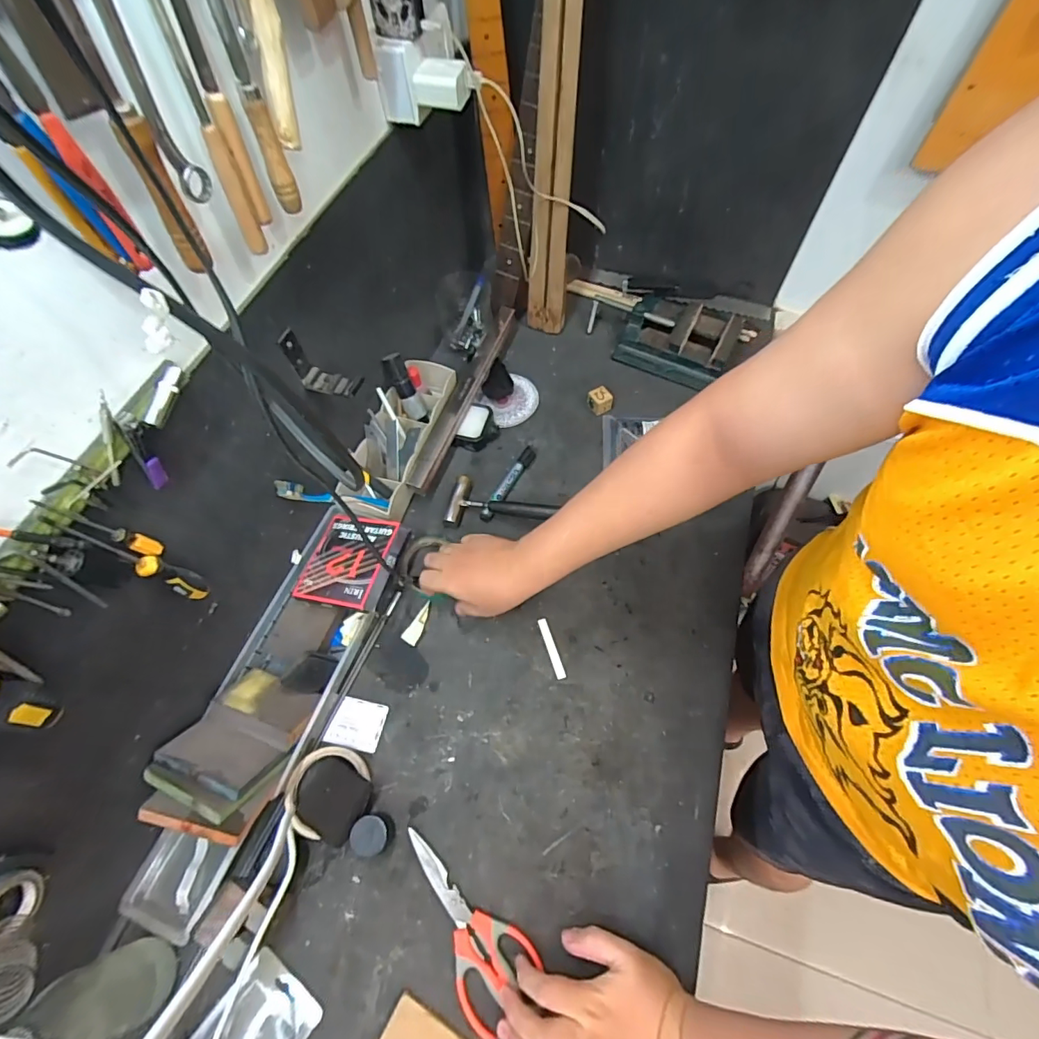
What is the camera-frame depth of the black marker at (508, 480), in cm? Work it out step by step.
Edge pixels: (533, 447), (482, 519)
Physical size across the view ≈ 13.7 cm
Apparent size = sqrt((533 - 482)^2 + (519 - 447)^2) = 88 px
Focal length ≈ 490 px
Distance from the camera = focal length * physical size / apparent size = 490 * 13.7 / 88 = 76.3 cm
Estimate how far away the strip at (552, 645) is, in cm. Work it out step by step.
Edge pixels: (540, 618), (562, 680)
Physical size across the view ≈ 8.5 cm
Apparent size = sqrt((562 - 540)^2 + (680 - 618)^2) = 66 px
Distance from the camera = focal length * physical size / apparent size = 490 * 8.5 / 66 = 63.1 cm
